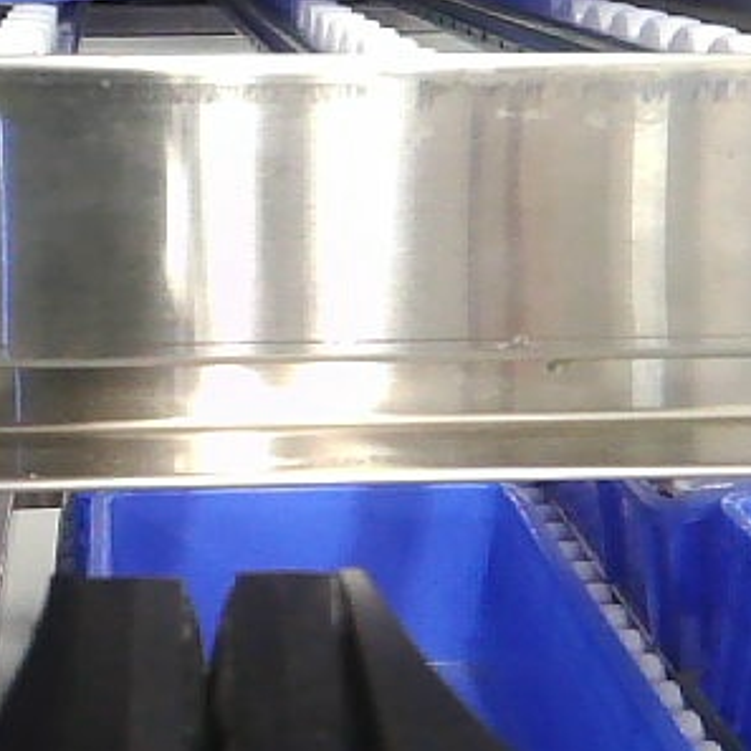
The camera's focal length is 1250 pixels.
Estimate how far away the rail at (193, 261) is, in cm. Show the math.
True span ≈ 9.4 cm
Edges: (193, 60), (195, 485)
Span in the image = √((195 − 193)² + (485 − 60)²) = 425 px
Depth = focal length × true span ÷ span in the image = 1250 × 9.4 ÷ 425 = 27.6 cm
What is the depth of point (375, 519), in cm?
91.1
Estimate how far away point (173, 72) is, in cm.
25.3
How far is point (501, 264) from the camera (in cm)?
26.9
